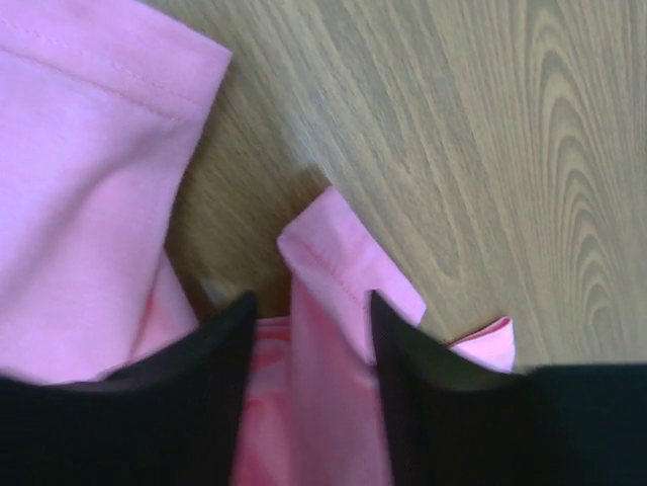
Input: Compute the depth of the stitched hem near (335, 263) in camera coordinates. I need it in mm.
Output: 160
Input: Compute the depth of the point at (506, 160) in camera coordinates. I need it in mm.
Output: 181
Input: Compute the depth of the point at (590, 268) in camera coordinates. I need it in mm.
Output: 236
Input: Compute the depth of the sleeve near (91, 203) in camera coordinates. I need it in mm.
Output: 116
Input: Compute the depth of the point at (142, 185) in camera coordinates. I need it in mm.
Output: 120
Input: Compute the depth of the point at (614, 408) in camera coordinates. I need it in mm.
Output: 31
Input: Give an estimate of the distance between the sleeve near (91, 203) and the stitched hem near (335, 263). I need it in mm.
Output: 87
